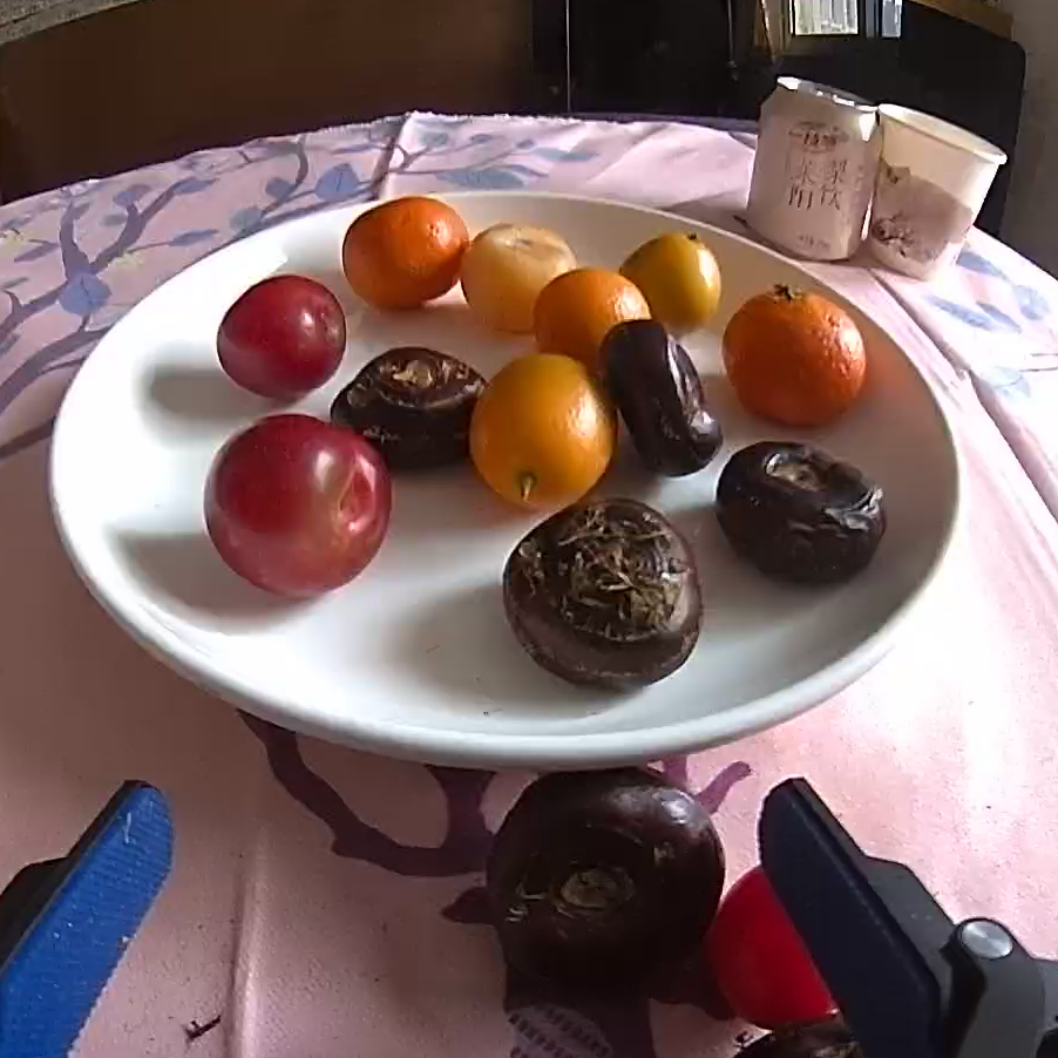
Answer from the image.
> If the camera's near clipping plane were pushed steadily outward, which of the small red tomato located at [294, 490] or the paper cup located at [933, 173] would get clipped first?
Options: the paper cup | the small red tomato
the small red tomato
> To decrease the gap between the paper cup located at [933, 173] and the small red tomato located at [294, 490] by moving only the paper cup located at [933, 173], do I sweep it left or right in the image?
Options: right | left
left
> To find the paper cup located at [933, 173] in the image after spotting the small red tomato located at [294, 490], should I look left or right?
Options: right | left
right
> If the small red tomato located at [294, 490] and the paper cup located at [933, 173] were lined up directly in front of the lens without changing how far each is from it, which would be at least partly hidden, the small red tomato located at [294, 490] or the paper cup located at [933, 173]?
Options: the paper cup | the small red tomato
the paper cup
